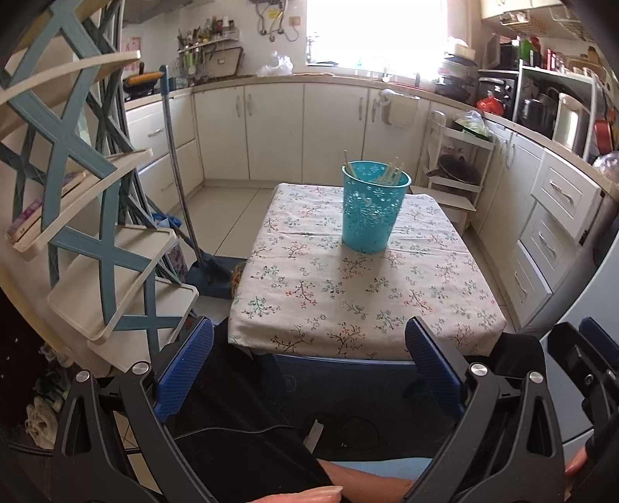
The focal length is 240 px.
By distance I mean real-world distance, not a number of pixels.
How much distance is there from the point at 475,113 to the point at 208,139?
168.0 cm

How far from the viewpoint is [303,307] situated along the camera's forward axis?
376 mm

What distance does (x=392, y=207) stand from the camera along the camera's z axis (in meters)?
0.416

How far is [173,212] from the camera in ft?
4.441

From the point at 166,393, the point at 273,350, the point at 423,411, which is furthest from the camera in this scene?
the point at 423,411

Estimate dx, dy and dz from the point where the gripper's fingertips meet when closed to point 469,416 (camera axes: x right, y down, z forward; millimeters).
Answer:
(49, 15, -84)

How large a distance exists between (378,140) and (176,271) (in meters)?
1.288

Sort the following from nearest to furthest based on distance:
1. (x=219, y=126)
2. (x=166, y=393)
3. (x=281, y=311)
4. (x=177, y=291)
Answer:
1. (x=166, y=393)
2. (x=281, y=311)
3. (x=177, y=291)
4. (x=219, y=126)

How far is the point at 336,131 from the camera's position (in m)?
1.309

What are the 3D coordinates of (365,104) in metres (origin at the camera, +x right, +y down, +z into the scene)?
(0.332, -0.851, 1.162)

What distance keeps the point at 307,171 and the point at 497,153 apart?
47.42 inches

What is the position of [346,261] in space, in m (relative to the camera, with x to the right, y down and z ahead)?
(0.076, 0.019, 0.471)

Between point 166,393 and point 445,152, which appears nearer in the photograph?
point 166,393

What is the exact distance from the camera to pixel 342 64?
4.711ft

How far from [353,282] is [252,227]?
989mm

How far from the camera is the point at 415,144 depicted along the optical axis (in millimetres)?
1256

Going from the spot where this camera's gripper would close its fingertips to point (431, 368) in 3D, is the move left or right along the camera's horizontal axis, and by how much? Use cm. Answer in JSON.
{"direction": "right", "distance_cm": 5.3}

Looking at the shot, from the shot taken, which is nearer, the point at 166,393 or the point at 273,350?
the point at 166,393

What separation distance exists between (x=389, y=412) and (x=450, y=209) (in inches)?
40.44

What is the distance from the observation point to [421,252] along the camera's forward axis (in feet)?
1.639

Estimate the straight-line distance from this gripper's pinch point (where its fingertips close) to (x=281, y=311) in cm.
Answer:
24.6

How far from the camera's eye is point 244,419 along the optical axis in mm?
252

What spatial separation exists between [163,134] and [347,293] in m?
1.354

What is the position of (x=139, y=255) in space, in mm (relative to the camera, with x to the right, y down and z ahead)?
(-266, 7, 308)

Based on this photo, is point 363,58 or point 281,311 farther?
point 363,58

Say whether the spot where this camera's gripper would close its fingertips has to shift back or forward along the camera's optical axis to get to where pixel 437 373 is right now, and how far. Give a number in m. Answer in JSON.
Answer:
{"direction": "back", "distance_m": 0.053}

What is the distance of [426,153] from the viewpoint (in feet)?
4.175
